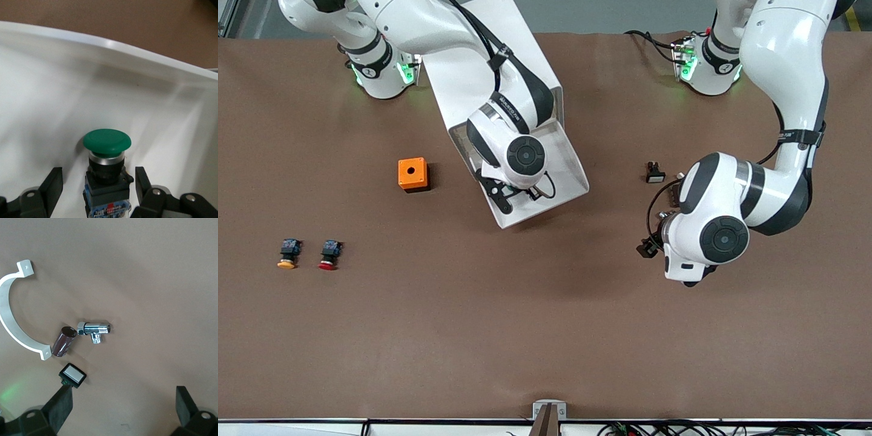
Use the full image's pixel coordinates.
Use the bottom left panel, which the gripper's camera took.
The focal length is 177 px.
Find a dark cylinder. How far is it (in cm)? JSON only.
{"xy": [63, 340], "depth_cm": 33.3}
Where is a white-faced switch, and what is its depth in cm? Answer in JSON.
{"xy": [72, 375], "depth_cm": 37.3}
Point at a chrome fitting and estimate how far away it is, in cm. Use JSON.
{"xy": [95, 329], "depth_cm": 31.4}
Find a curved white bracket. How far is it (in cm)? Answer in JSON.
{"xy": [6, 316], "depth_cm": 36.4}
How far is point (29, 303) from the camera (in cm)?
35.1
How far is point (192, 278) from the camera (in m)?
0.258
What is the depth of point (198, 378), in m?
0.326
